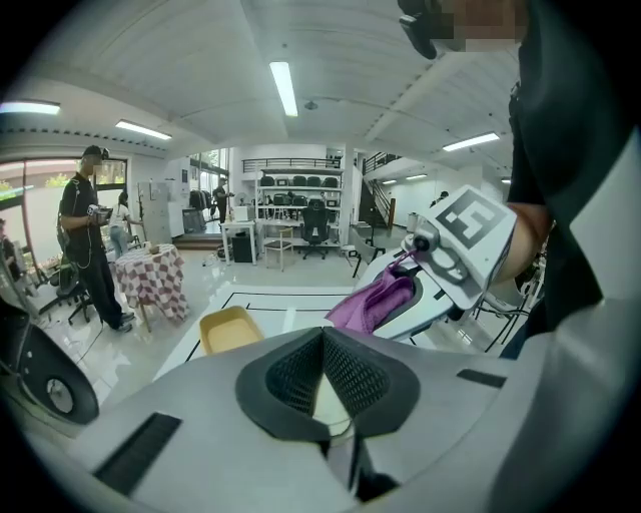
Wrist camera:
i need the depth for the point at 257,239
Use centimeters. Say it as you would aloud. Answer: three hundred twelve centimetres
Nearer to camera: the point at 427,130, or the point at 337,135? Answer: the point at 427,130
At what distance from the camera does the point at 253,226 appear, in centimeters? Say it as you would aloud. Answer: two hundred sixty-one centimetres
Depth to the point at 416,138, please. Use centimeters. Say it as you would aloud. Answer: three hundred thirteen centimetres
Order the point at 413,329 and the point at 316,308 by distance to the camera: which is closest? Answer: the point at 413,329
